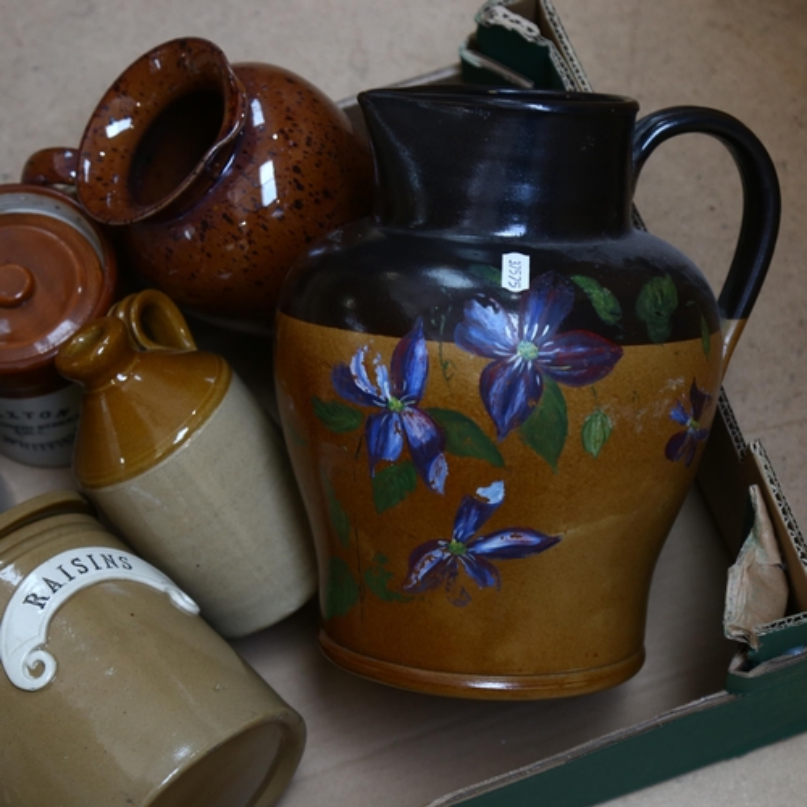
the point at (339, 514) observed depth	0.839 m
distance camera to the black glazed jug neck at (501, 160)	0.785 m
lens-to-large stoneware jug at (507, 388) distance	0.768 m
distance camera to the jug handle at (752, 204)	0.873 m
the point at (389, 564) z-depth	0.827 m
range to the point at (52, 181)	0.998 m
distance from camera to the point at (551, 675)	0.835 m
